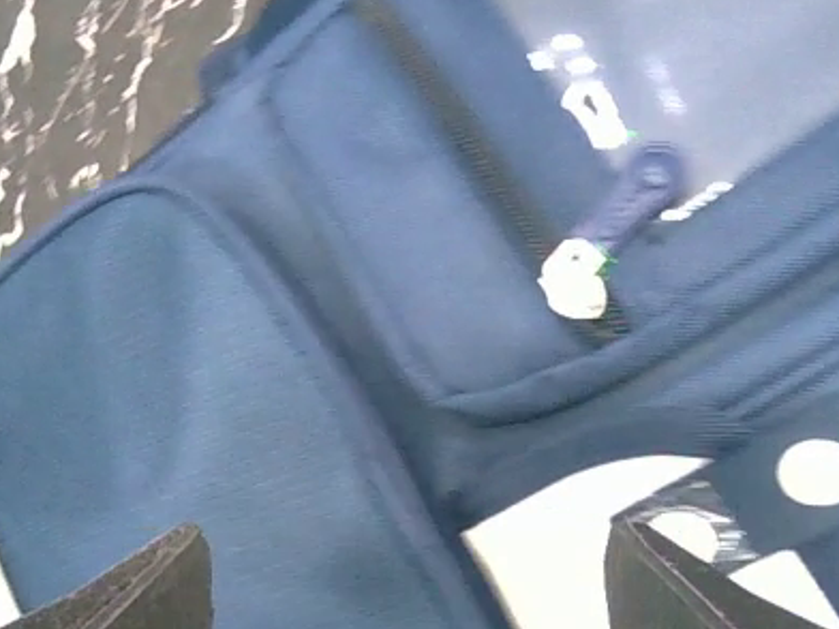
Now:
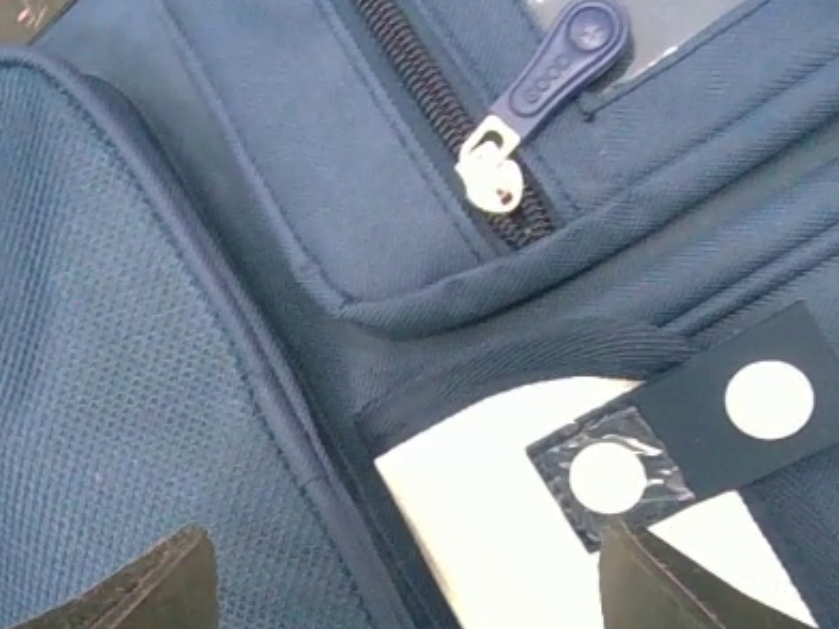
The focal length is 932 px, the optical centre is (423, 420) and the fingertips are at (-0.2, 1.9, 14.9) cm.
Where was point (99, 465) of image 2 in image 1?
[231, 539]
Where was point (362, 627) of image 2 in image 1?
out of view
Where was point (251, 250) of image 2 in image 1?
[357, 350]
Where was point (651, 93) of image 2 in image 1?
[706, 220]
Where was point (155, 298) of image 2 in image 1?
[280, 391]
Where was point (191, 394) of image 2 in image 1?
[313, 474]
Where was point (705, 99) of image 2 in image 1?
[750, 226]
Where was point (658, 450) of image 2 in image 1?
[727, 518]
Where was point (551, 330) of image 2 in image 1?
[626, 417]
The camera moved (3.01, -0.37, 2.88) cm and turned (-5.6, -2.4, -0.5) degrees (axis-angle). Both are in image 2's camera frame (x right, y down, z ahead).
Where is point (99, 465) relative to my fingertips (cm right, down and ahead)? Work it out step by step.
Match in image 1: (231, 539)
Lens distortion: small
Corrected for the turn = (231, 539) rotated by (5.6, 2.4, 0.5) degrees = (272, 445)
Shift in x = 272 − 99 = 173 px
Pixels from centre = 272 − 423 = -151 px
Depth = (focal length × move right − pixels from centre × move ahead) / shift = (932 × 3.01 − (-151) × 2.88) / 173 = (2805.32 − (-434.88)) / 173 = 3240.2 / 173 = 18.7 cm
Right of the camera = (x − centre x) × depth / focal length = (99 − 423) × 18.7 / 932 = -6.5 cm
Down from the camera = (y − centre y) × depth / focal length = (465 − 420) × 18.7 / 932 = 0.9 cm
From the fingertips = (right, down, depth) − fingertips = (-6.5, 0.9, 18.7) − (-0.2, 1.9, 14.9) = (-6.3, -1.0, 3.8) cm
If I closed now, would that point be between the fingertips? no
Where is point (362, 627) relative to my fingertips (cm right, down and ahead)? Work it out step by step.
Match in image 1: out of view, so can't triangulate
Depth ≈ 18.3 cm
Right of the camera = (x − centre x) × depth / focal length = (362 − 423) × 18.3 / 932 = -1.2 cm
Down from the camera = (y − centre y) × depth / focal length = (627 − 420) × 18.3 / 932 = 4.1 cm
From the fingertips = (right, down, depth) − fingertips = (-1.2, 4.1, 18.3) − (-0.2, 1.9, 14.9) = (-1.0, 2.2, 3.4) cm
If I closed now, would that point be between the fingertips? no
